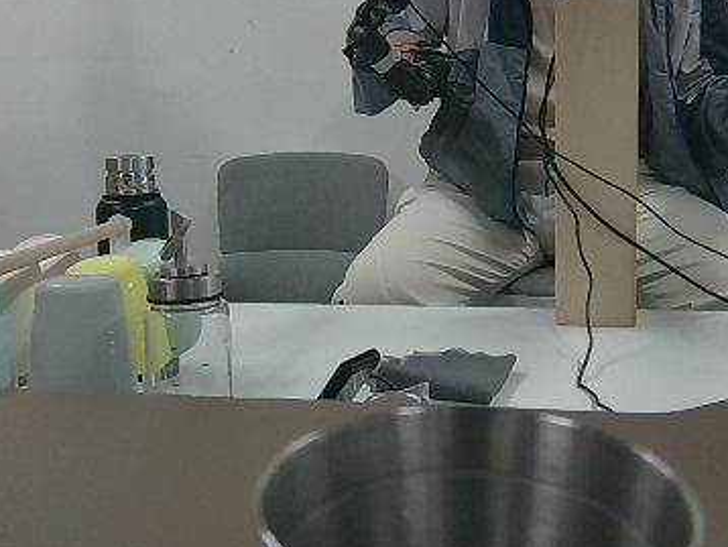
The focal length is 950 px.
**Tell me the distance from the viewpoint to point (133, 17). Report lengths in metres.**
Looks like 2.49 meters.

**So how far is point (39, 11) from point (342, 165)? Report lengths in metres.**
Roughly 0.96 meters in a straight line.

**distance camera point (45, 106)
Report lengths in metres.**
Depth: 2.58 meters.

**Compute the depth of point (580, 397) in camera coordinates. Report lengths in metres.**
Maybe 0.88 meters.

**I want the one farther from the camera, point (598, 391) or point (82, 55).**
I think point (82, 55).

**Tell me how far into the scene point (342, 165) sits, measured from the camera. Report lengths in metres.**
Roughly 2.32 meters.

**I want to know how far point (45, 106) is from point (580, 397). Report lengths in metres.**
The distance is about 2.09 meters.

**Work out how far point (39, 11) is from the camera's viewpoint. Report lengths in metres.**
About 2.53 meters from the camera.

